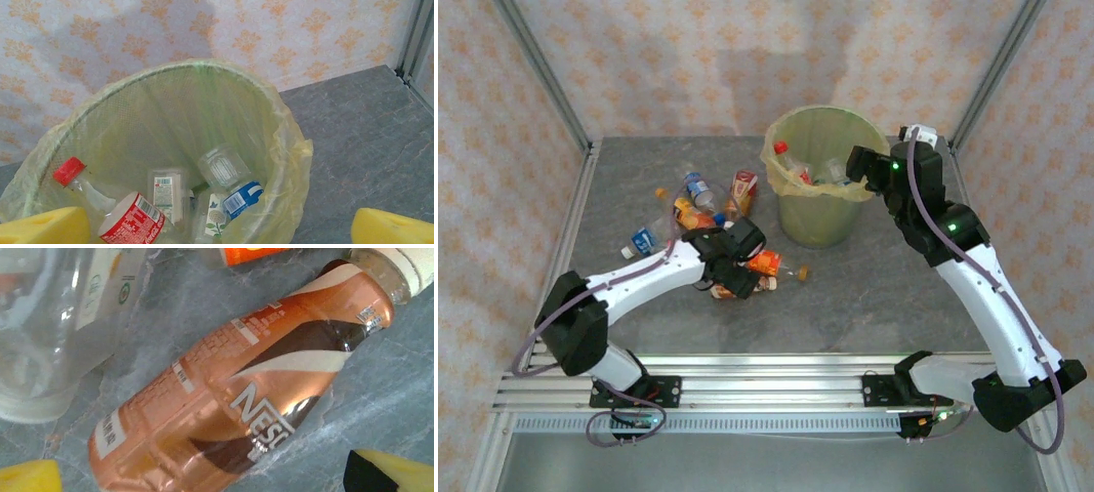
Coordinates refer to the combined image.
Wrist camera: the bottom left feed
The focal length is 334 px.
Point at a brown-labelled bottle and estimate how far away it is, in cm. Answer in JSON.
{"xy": [226, 419], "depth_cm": 12.4}
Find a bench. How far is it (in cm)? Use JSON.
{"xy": [404, 386], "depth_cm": 16.7}
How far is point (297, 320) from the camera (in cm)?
13.0
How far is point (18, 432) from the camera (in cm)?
20.9
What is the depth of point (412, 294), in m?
0.14
